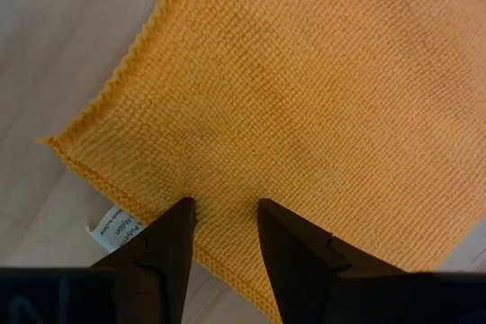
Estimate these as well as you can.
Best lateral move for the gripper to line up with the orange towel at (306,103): right.
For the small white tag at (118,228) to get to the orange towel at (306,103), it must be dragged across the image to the right.
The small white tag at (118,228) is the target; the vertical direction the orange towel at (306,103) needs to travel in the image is down.
